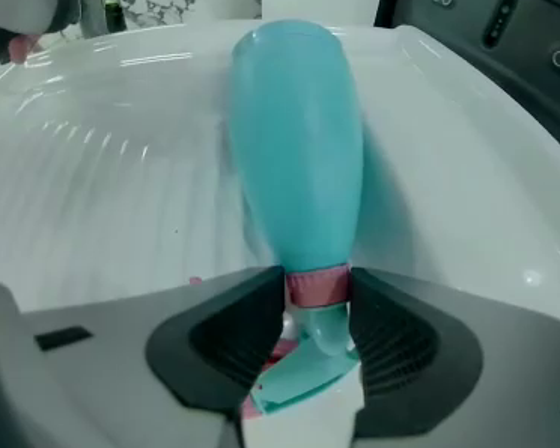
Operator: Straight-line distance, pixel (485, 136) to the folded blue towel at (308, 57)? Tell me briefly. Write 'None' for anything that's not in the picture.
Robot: None
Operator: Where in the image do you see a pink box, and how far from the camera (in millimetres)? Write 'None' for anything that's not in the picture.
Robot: None
Operator: Answer this for the image: pixel (315, 206) closer to the camera than pixel (203, 51)?
Robot: Yes.
Operator: Depth check: which is nearer the camera, pixel (246, 2) or pixel (353, 35)? Tell me briefly.
Robot: Pretty sure it's pixel (353, 35).
Operator: Locate the pink collar and estimate the distance from the camera (millimetres). Write 'None' for anything that's not in the picture.
Robot: (319, 290), 119 millimetres
Operator: How far from the camera would you say the bottle at (297, 158) is? Tell me briefly. Write 'None' for anything that's not in the picture.
Robot: Somewhere near 110 millimetres.
